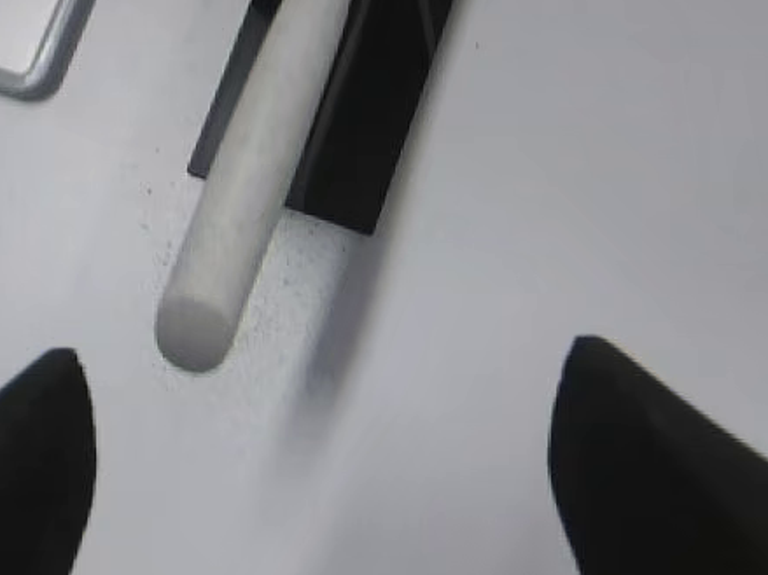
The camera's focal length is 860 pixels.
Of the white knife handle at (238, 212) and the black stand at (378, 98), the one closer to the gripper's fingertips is the white knife handle.
